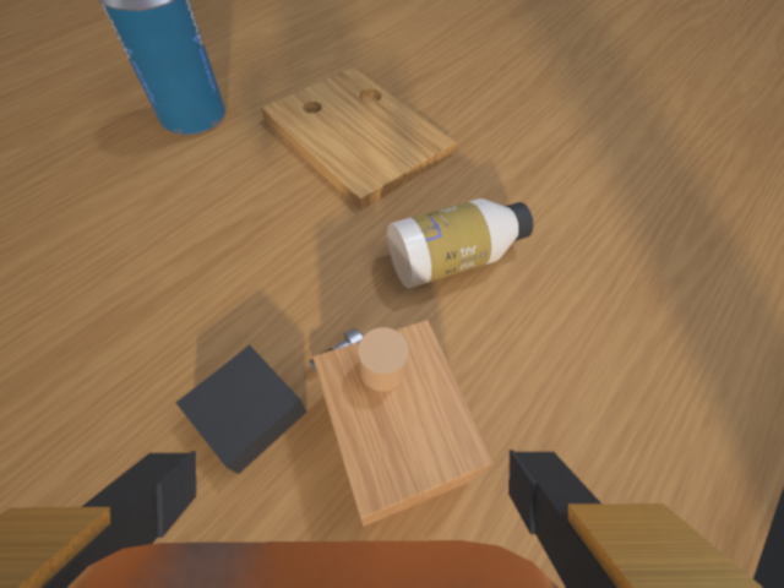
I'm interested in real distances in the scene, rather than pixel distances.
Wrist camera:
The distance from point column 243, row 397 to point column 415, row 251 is 14.9cm.
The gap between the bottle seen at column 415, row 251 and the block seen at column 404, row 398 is 5.2cm.
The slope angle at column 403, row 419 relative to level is 0 degrees.
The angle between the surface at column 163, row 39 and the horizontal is 90 degrees.
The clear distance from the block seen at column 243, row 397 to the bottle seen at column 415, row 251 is 11.4cm.
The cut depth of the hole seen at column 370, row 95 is 0.9cm.
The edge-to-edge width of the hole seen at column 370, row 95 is 2.4cm.
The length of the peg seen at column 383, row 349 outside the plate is 2.6cm.
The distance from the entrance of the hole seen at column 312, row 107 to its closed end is 1.3cm.
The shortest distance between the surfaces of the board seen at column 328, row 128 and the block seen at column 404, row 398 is 15.3cm.
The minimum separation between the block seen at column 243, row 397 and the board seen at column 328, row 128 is 16.0cm.
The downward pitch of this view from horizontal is 58 degrees.
